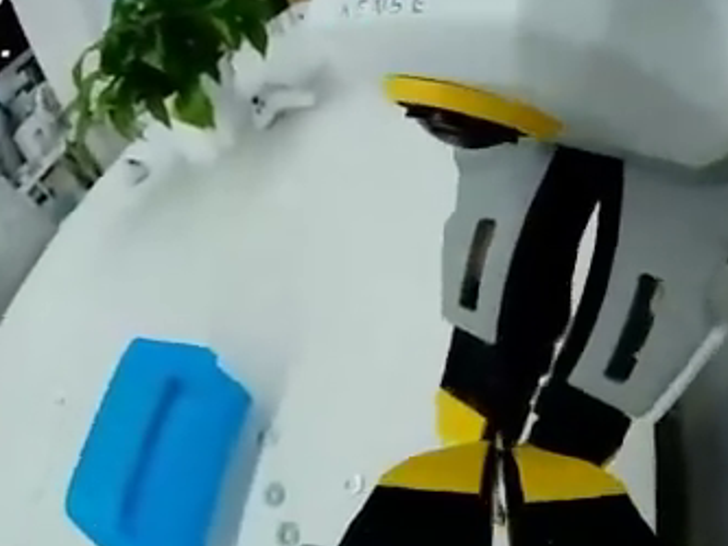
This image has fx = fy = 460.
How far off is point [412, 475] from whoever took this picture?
Maybe 92 millimeters.
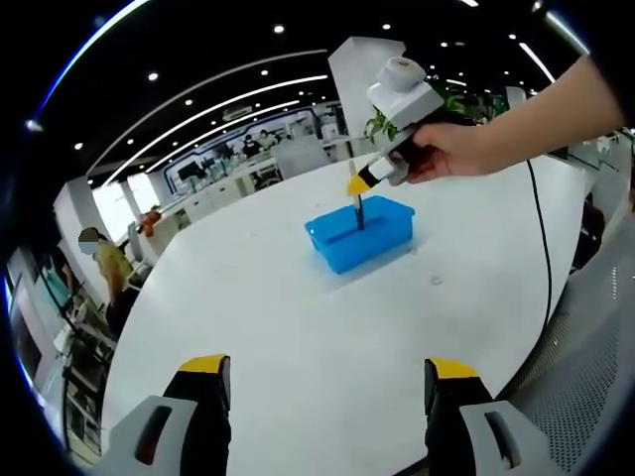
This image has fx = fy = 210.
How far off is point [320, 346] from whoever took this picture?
Maybe 230 millimeters.
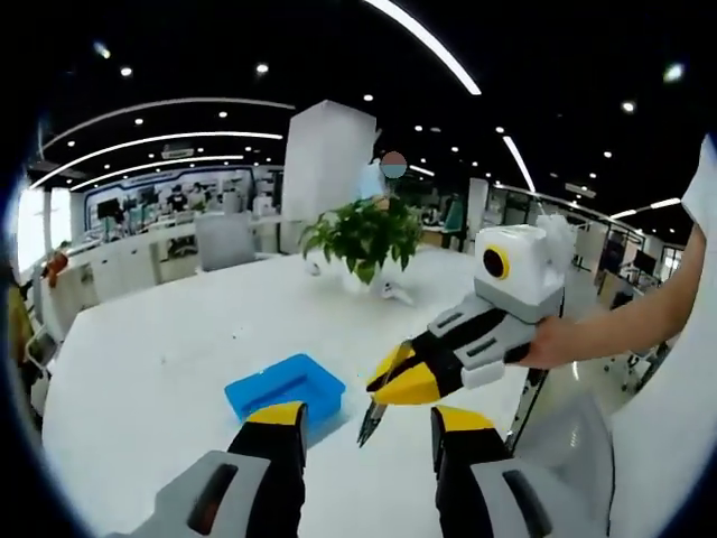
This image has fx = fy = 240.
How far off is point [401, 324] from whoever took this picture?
Maybe 650 millimeters.
